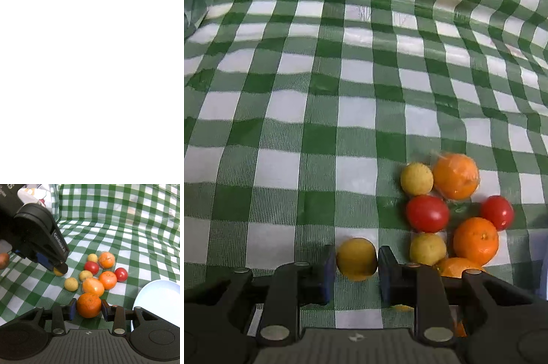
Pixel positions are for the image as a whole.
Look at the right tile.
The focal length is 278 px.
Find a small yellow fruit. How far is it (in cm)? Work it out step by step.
Position in the image: (357, 259)
Edges: (356, 237), (356, 281)
Apparent size = 281 − 237 = 44 px
Real size ≈ 2.4 cm
Distance = focal length × real size ÷ apparent size = 278 × 2.4 ÷ 44 = 15.2 cm
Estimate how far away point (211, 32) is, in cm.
25.3
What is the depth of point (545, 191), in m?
0.247
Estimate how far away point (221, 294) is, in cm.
7.9
